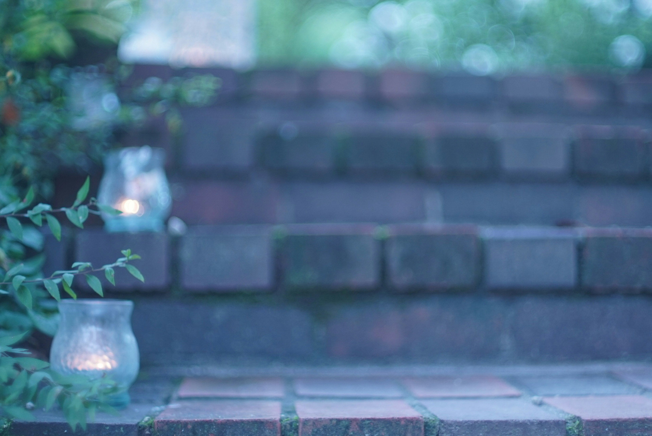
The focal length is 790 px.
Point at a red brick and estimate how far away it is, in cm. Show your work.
Position in the image: (460, 387)
Edge pixels: (403, 382), (520, 393)
Span in the image = sqrt((520 - 403)^2 + (393 - 382)^2) = 118 px
Actual span ≈ 11.7 cm
Depth = focal length * actual span / span in the image = 790 * 11.7 / 118 = 78.3 cm
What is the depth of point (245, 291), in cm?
84.0
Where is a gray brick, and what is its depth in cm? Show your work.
Position in the image: (219, 332)
Edge pixels: (134, 329), (310, 335)
Span in the image = sqrt((310 - 134)^2 + (335 - 329)^2) = 176 px
Actual span ≈ 18.7 cm
Depth = focal length * actual span / span in the image = 790 * 18.7 / 176 = 83.9 cm
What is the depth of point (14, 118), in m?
0.83
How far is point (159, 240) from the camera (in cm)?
81.9
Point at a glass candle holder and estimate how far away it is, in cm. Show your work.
Position in the image: (98, 343)
Edge pixels: (69, 300), (129, 401)
Span in the image = sqrt((129 - 69)^2 + (401 - 300)^2) = 117 px
Actual span ≈ 10.5 cm
Depth = focal length * actual span / span in the image = 790 * 10.5 / 117 = 70.9 cm
